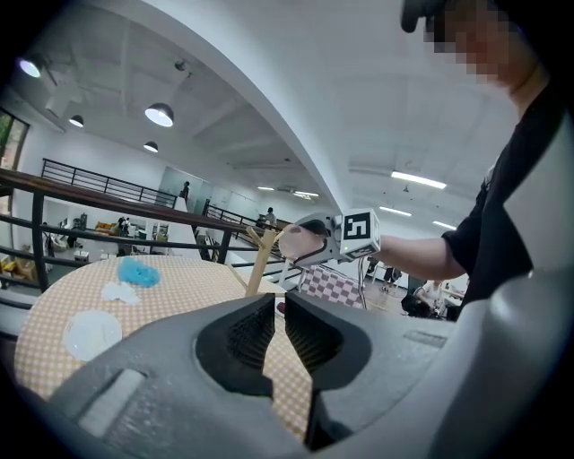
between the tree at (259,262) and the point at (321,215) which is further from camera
the point at (321,215)

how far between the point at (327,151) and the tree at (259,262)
~264.1 centimeters

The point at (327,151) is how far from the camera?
~224.8 centimeters

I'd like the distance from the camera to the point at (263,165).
~558.8 centimeters

